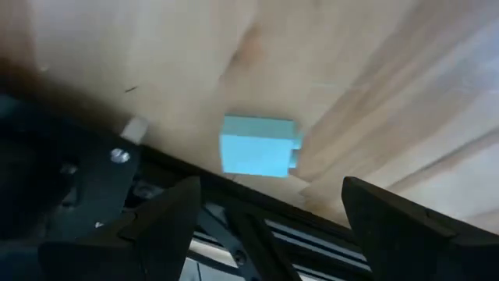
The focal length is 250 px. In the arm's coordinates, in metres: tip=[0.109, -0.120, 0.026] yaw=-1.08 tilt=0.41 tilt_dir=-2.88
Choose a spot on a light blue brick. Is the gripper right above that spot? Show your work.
Light blue brick: pixel (259, 146)
Where the gripper would land: (276, 135)
Gap right in the picture ≈ -0.009 m
Gap up in the picture ≈ -0.008 m
Picture right, in the arm's axes = (cos(yaw), sin(yaw)) = (cos(-1.08), sin(-1.08)) = (0.471, -0.882)
Picture up, in the arm's axes = (-sin(yaw), cos(yaw)) = (0.882, 0.471)
Move = gap right × picture right + gap up × picture up = -0.009 × (0.471, -0.882) + (-0.008) × (0.882, 0.471) = (-0.011, 0.004) m
Target = tip + move = (0.109, -0.120) + (-0.011, 0.004) = (0.098, -0.116) m
Distance to move = √((-0.011)² + 0.004²) = 0.012 m
Lined up (within 0.02 m)? 0.012 < 0.02, so yes
